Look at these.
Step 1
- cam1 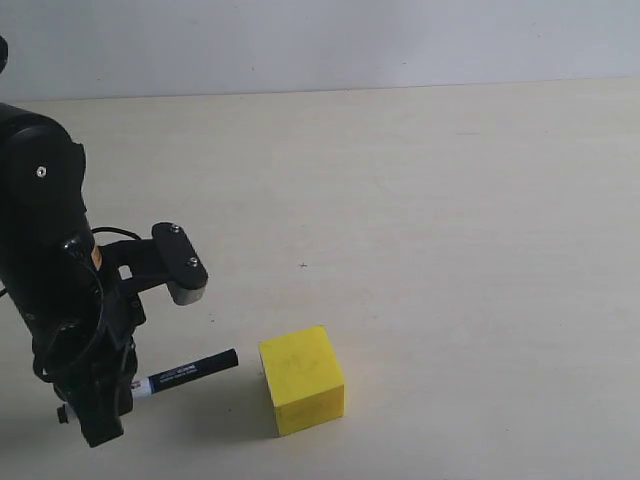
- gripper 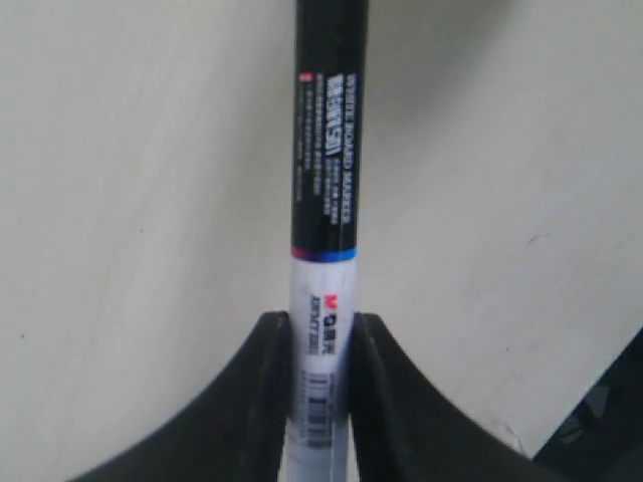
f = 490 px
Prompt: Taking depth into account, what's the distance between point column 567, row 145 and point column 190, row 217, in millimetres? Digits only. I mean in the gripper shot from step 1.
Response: 126

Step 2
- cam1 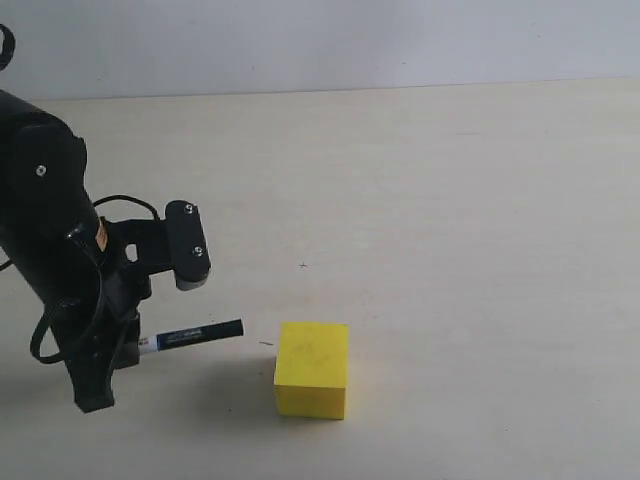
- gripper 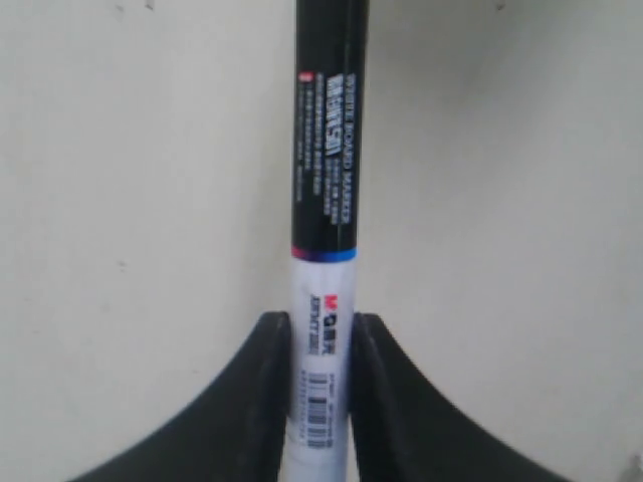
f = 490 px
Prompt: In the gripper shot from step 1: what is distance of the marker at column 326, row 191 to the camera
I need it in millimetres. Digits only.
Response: 93

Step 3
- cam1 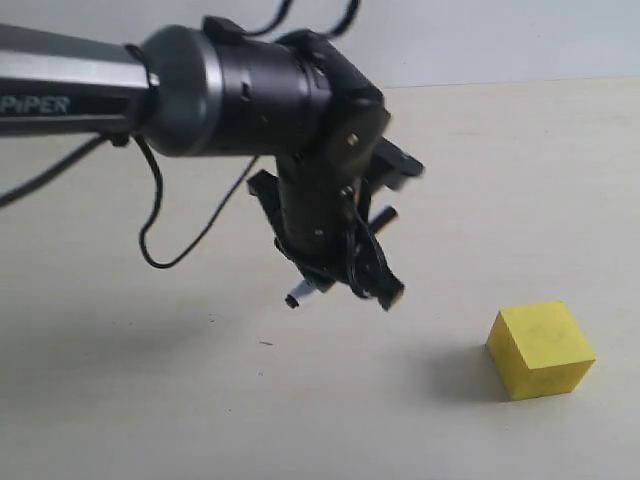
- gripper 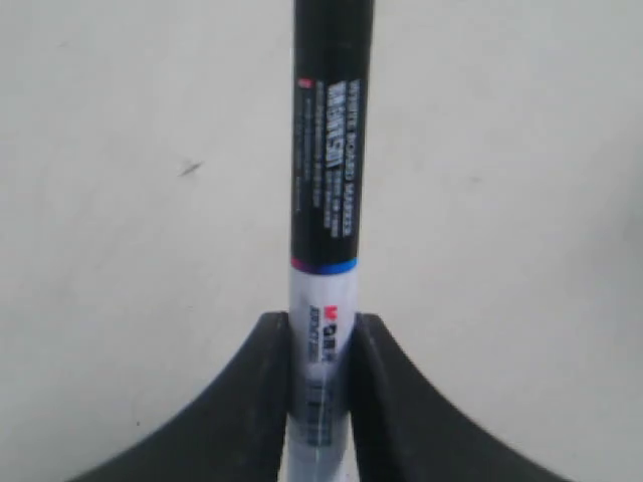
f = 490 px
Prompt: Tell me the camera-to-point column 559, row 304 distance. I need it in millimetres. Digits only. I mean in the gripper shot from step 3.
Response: 172

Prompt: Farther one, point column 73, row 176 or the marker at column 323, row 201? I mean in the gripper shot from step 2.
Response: point column 73, row 176

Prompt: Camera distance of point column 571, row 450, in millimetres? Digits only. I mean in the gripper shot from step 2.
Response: 198

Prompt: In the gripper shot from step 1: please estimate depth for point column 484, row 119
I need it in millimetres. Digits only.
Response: 158

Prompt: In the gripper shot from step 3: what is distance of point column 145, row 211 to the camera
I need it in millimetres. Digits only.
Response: 188

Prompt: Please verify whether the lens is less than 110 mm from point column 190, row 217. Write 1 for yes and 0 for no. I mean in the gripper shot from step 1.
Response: 0

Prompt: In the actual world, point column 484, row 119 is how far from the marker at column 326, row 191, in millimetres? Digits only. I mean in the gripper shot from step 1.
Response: 86

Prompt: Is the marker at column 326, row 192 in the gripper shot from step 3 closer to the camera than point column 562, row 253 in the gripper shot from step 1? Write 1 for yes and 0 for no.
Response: 1

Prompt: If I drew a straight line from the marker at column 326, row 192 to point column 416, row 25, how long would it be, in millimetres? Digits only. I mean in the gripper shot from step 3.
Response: 92

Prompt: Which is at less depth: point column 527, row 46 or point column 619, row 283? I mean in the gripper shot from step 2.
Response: point column 527, row 46

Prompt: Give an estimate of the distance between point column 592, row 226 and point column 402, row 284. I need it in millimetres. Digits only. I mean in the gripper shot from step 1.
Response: 71

